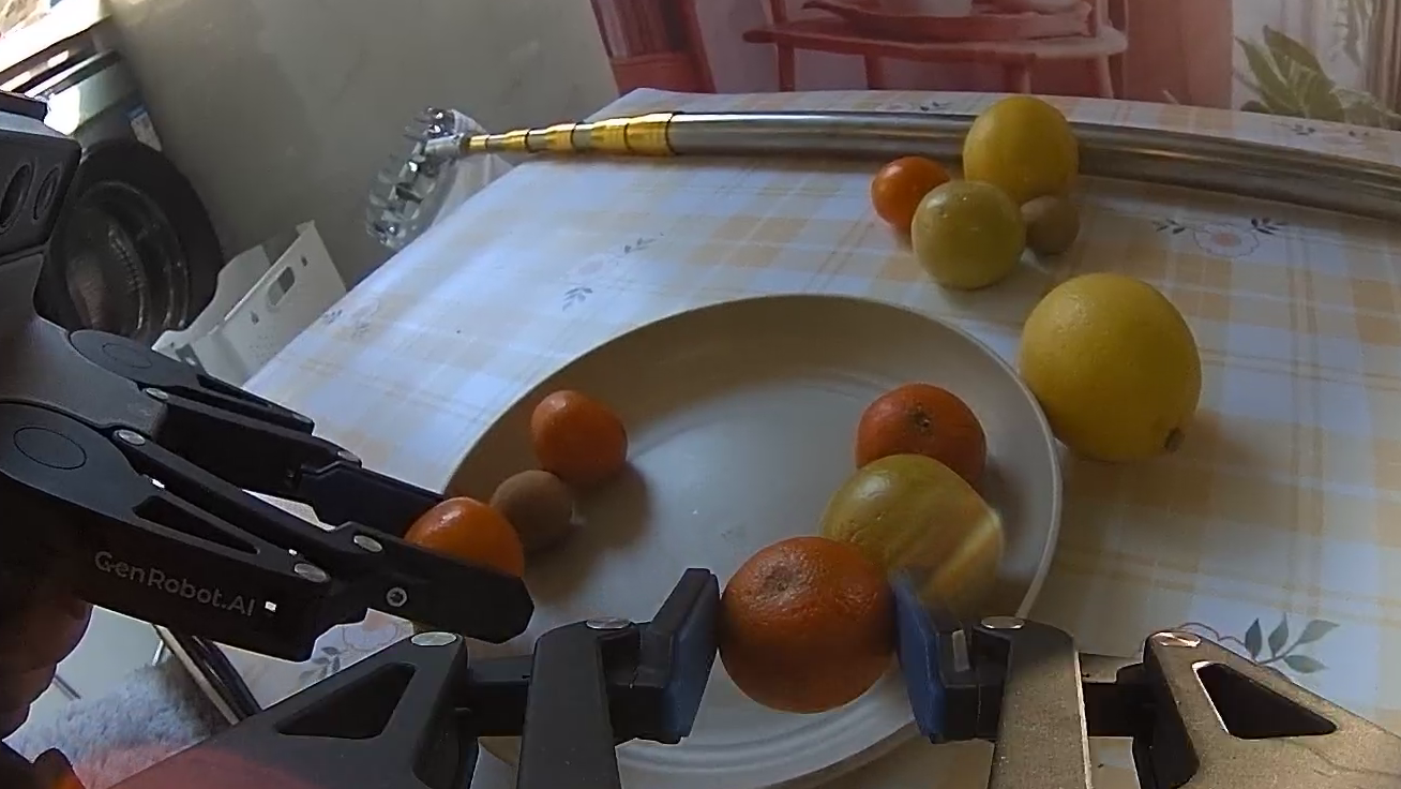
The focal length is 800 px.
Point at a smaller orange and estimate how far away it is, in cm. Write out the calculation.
Location: (905, 180)
Endpoints: (881, 217), (927, 158)
Apparent size = √((927 - 881)² + (217 - 158)²) = 75 px
Real size ≈ 3.6 cm
Depth = focal length · real size / apparent size = 800 · 3.6 / 75 = 38.4 cm
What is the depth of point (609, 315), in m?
0.379
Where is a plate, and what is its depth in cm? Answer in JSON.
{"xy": [738, 402], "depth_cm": 29.5}
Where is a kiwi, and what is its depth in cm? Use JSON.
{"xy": [536, 500], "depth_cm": 24.6}
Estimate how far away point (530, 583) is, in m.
0.247
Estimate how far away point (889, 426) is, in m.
0.231
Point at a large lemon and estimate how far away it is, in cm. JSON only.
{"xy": [1108, 350], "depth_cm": 21.7}
